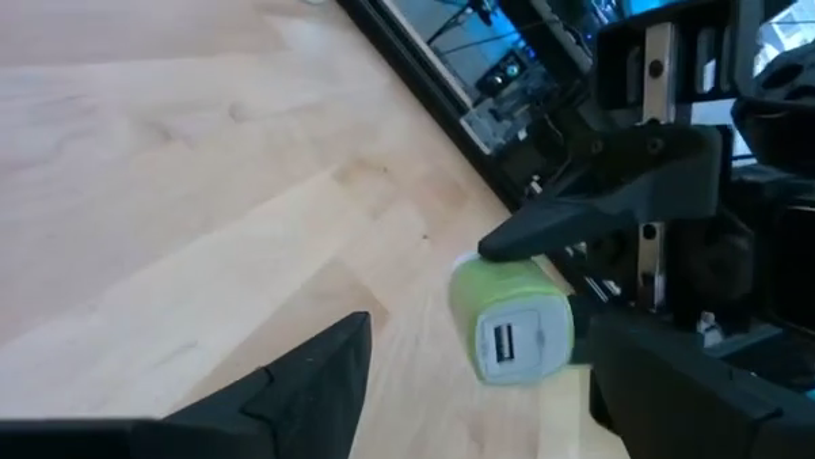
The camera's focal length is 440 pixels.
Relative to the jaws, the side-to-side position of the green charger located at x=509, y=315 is 8 mm right.
